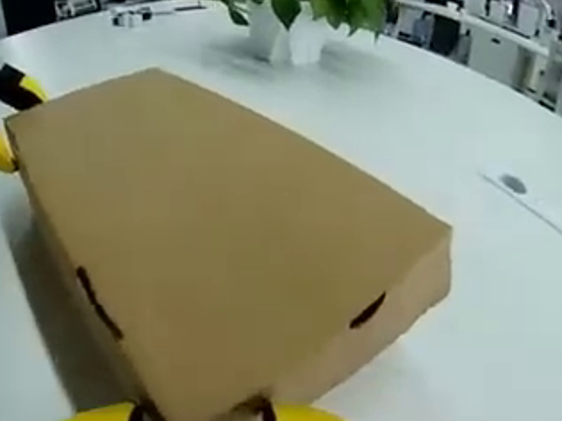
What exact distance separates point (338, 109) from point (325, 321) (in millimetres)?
429

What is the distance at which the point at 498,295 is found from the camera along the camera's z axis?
0.879ft

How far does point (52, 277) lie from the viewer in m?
0.234

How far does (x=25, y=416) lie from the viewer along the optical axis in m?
0.151

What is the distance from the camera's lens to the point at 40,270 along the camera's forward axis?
0.238 metres

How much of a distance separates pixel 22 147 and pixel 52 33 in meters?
1.175

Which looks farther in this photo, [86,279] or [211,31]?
[211,31]

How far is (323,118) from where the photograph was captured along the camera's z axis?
48.1cm

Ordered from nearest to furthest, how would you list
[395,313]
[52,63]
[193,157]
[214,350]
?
1. [214,350]
2. [395,313]
3. [193,157]
4. [52,63]

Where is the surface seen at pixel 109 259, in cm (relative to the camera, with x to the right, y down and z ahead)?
(-6.7, 1.9, 13.5)

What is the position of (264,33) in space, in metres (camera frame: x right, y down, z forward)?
(-0.016, -0.324, 0.635)

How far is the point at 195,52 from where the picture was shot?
2.331 ft

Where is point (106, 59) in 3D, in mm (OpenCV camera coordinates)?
(-350, -328, 686)

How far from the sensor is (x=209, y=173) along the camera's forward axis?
0.187 m

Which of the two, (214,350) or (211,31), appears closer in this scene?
(214,350)

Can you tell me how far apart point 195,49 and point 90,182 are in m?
0.654

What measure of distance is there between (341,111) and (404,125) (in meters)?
0.089

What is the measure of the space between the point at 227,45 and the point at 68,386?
76.0 centimetres

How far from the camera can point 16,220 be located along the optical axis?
0.278 m

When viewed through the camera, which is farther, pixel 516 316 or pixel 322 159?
pixel 516 316

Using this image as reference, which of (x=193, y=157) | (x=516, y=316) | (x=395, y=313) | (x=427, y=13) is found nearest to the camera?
(x=395, y=313)

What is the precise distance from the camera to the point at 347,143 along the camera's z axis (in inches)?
16.95

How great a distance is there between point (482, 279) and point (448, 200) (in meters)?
0.105
